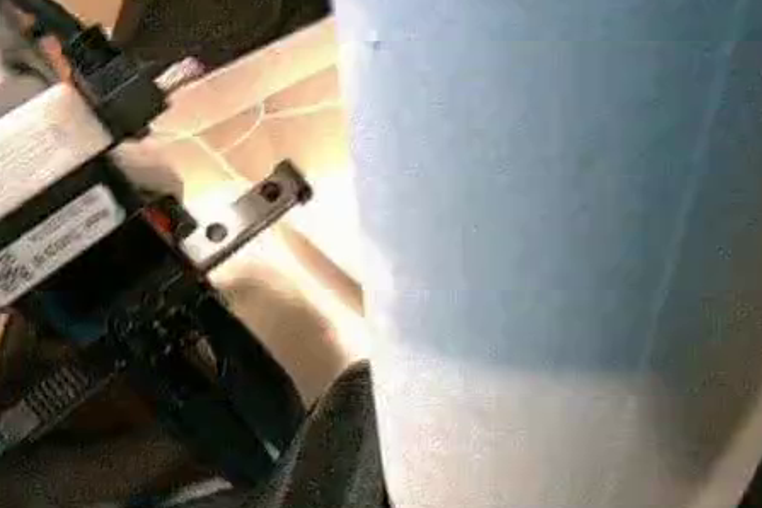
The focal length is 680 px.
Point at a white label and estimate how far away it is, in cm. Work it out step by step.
Location: (29, 249)
Endpoints: (32, 228), (61, 268)
Apparent size = sqrt((61 - 32)^2 + (268 - 228)^2) = 49 px
True size ≈ 1.1 cm
Depth = focal length * true size / apparent size = 680 * 1.1 / 49 = 15.3 cm
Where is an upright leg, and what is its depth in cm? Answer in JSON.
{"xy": [621, 273], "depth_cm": 4.5}
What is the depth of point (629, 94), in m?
0.039
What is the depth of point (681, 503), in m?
0.063
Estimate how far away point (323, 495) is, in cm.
7.2
